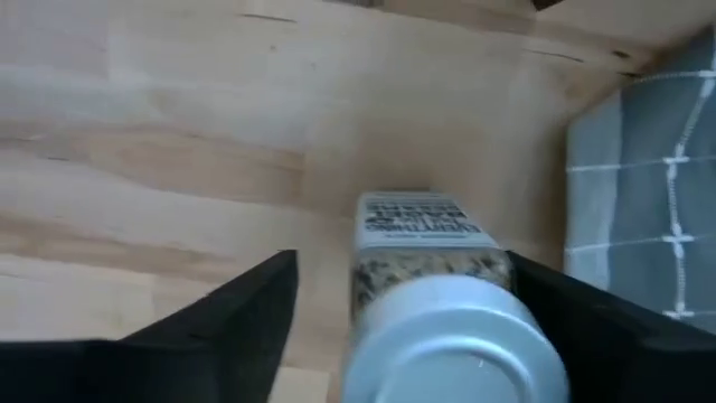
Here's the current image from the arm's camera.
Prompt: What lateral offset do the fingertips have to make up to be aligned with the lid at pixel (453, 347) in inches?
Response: right by 0.2

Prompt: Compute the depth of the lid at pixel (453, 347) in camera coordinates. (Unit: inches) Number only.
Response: 2.5

